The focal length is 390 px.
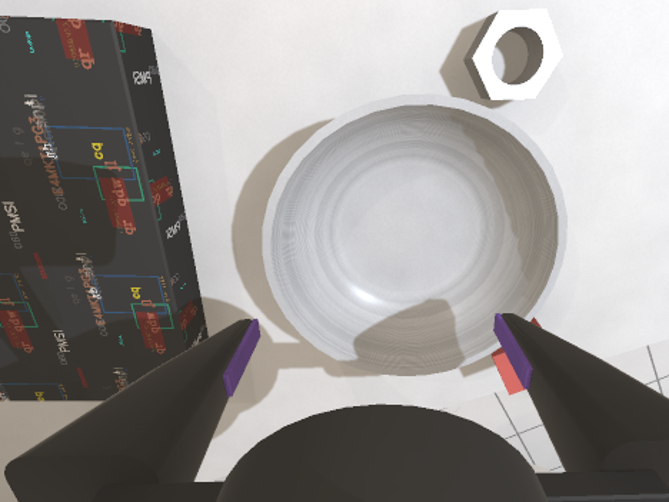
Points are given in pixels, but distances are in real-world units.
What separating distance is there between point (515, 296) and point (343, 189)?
81 mm

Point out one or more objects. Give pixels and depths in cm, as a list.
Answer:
- box [55, 203]: 14.5 cm
- bowl [413, 233]: 15.9 cm
- nut [536, 53]: 12.6 cm

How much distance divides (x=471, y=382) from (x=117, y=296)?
0.541 feet

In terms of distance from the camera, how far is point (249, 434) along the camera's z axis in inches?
8.54

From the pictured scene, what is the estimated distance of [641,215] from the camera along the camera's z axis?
15.1 centimetres

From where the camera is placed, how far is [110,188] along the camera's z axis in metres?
0.141

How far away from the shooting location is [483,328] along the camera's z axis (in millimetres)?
154

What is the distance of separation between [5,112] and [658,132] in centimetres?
22.6

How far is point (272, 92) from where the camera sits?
14.6cm

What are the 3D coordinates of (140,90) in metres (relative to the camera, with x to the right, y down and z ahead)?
(-0.061, -0.051, 0.135)

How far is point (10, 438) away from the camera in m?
0.228

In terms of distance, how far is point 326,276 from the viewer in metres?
0.163

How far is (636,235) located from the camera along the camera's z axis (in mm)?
155

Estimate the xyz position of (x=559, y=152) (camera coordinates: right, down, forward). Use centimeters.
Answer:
(8.9, -3.9, 14.5)

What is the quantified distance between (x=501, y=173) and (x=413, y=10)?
63 mm
